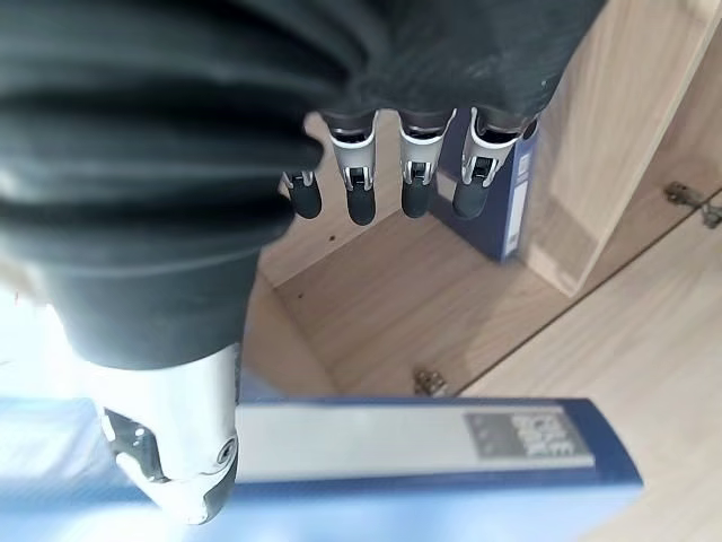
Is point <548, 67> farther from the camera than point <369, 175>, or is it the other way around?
Point <369, 175>.

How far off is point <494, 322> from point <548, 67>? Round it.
52 cm.

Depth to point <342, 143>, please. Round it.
13 cm.

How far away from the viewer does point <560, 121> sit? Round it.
40 cm.

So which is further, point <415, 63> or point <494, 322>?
Point <494, 322>.

